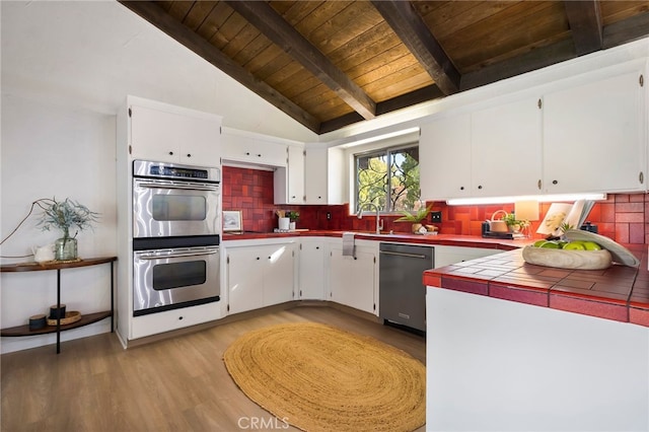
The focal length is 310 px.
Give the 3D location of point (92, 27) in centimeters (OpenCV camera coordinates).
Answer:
(-201, -163, 266)

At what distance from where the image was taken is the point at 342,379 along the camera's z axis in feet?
7.03

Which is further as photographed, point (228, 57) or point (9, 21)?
point (228, 57)

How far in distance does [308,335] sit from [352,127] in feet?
8.79

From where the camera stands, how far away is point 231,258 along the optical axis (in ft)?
10.7

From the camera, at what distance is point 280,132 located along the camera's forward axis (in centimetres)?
423

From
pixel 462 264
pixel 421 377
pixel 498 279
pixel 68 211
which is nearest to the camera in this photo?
pixel 498 279

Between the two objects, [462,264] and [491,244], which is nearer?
[462,264]

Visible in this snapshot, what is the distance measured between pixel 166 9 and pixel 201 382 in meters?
3.44

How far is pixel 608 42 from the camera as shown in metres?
2.24

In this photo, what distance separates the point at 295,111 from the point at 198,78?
1.33 m

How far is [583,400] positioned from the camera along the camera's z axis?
748mm

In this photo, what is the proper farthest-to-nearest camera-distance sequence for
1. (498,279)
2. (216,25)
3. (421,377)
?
(216,25) > (421,377) > (498,279)

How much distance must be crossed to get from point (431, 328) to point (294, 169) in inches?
130

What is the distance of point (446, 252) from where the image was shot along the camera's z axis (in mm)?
2658

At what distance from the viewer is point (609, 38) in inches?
87.9

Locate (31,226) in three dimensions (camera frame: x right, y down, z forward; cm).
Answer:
(-256, 9, 269)

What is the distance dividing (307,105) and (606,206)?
3.38 m

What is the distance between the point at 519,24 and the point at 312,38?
1.82 meters

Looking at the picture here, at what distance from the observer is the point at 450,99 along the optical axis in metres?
3.16

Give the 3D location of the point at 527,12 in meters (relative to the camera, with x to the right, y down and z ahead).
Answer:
(1.55, -1.55, 2.34)

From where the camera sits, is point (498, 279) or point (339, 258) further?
point (339, 258)

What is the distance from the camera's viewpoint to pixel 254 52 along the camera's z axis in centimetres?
343
